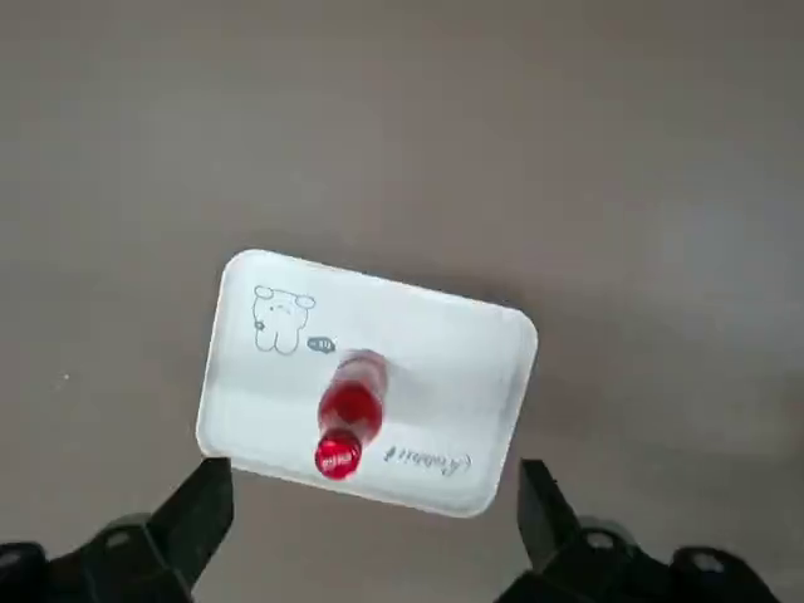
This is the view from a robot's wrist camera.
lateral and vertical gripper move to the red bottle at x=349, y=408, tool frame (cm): left by 3; down by 4
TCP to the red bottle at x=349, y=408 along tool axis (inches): 7
